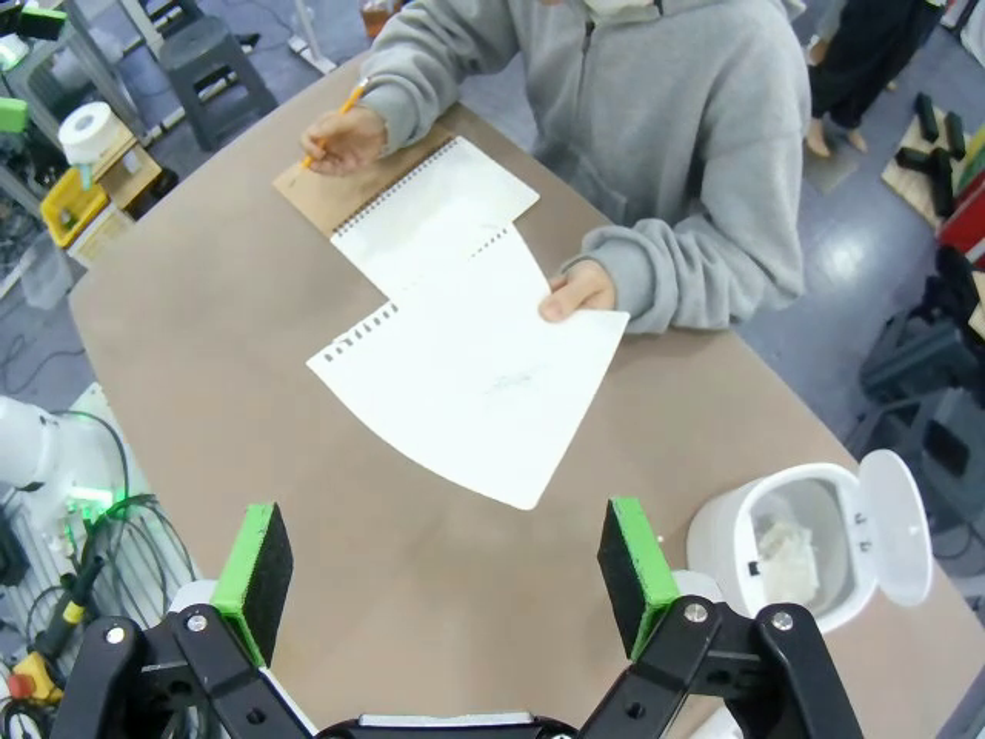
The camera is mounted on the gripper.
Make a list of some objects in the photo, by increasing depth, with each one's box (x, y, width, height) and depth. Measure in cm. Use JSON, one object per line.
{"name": "white trash bin", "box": [686, 450, 247, 183], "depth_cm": 36.4}
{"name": "white tissue", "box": [757, 520, 63, 85], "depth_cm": 40.6}
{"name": "spiral notebook", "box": [275, 129, 264, 170], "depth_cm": 62.4}
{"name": "gray plastic stool", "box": [846, 388, 139, 145], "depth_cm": 98.2}
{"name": "gray plastic stool", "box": [860, 313, 122, 90], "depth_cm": 117.4}
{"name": "white paper roll", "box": [58, 102, 64, 63], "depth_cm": 135.9}
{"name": "gray plastic stool", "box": [160, 15, 117, 136], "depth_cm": 146.1}
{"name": "yellow plastic bin", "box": [40, 168, 69, 81], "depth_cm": 158.9}

